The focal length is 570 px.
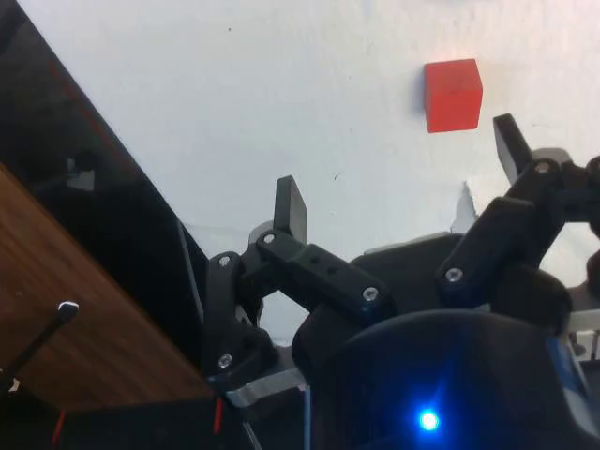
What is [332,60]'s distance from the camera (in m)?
0.574

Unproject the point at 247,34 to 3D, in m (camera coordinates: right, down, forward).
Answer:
(-0.052, -0.195, 0.556)

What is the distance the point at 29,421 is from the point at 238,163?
100.3 centimetres

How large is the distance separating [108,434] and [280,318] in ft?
2.019

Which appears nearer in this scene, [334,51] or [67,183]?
[334,51]

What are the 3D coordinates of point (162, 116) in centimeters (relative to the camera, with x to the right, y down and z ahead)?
(-15.5, -13.2, 63.7)

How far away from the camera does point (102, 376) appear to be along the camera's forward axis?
1.169 meters

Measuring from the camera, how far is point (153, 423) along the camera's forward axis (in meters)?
1.286

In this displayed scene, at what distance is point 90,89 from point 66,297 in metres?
0.472

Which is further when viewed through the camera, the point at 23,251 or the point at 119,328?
the point at 119,328

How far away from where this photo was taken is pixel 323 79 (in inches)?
23.27

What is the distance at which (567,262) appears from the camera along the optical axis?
2.638 feet

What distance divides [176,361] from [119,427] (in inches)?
12.04

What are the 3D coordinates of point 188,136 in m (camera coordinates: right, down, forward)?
(-0.130, -0.114, 0.657)

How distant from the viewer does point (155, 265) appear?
1610 mm

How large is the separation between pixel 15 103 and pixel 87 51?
75.2cm

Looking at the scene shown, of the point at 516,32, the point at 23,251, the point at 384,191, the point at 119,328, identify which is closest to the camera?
the point at 516,32

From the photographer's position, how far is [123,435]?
1297 mm

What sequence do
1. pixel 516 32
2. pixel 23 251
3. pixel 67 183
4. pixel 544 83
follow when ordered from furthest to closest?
pixel 67 183
pixel 23 251
pixel 544 83
pixel 516 32

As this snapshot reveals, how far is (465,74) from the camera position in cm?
55.3

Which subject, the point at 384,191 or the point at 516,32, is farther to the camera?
the point at 384,191

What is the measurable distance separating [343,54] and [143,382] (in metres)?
0.863

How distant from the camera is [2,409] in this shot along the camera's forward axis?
132.0cm
